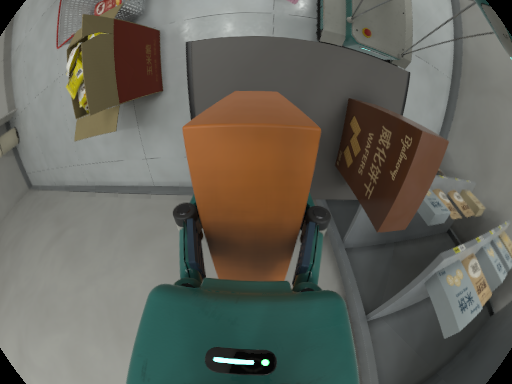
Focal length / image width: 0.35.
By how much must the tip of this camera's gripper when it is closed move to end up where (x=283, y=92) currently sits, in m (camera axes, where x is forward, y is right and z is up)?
(0.110, 0.045, 0.154)

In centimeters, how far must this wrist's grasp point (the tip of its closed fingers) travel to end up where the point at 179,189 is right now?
111.2

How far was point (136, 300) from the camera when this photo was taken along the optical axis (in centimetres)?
52.5

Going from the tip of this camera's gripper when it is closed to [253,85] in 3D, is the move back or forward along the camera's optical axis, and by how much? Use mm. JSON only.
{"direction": "forward", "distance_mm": 104}

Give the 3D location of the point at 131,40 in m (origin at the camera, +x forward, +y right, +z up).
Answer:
(0.416, -0.501, 0.610)

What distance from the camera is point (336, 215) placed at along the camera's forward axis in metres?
0.926

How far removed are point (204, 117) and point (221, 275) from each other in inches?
4.41

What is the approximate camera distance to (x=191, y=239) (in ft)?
0.277

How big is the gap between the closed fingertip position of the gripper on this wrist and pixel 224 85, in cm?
19.9

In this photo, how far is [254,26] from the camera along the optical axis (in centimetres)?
60.1

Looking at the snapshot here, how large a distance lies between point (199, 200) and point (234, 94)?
0.125 meters

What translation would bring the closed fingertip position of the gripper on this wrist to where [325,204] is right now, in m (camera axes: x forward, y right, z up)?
(0.811, 0.387, -0.068)

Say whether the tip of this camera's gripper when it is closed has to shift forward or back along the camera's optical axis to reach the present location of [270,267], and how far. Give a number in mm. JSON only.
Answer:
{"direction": "back", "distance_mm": 18}

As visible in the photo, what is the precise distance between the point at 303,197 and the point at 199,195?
4.8 cm

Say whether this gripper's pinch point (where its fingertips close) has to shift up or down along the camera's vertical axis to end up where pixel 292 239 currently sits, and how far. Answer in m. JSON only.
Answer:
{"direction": "down", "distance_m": 0.026}

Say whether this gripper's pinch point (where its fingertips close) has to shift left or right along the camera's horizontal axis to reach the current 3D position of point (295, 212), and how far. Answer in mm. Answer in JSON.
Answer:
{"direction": "right", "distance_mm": 22}

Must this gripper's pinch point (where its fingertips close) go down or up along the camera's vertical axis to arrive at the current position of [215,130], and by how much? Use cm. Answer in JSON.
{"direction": "up", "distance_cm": 2.4}

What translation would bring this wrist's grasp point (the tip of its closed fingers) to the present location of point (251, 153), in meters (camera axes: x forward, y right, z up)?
(-0.067, 0.001, 0.016)

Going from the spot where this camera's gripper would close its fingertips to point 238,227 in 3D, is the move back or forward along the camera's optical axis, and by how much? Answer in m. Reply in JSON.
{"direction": "back", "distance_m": 0.042}

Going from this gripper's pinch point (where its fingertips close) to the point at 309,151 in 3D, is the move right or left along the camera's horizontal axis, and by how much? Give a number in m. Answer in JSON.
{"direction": "right", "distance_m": 0.023}
